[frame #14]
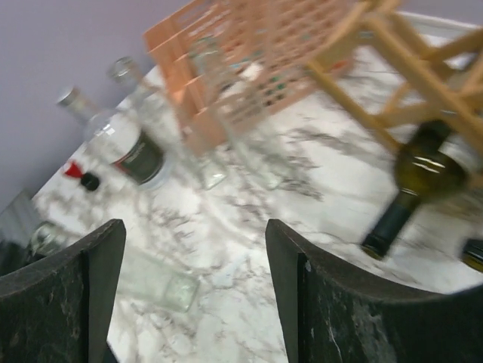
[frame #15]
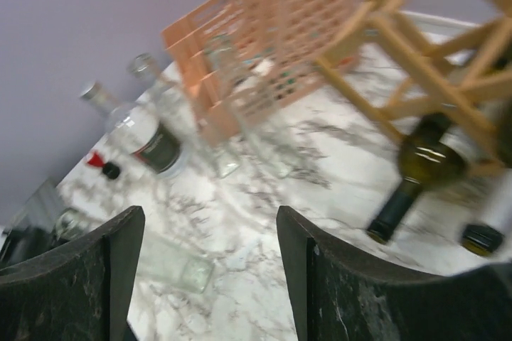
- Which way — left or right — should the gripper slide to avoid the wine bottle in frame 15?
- right
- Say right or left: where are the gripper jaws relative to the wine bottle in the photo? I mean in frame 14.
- right
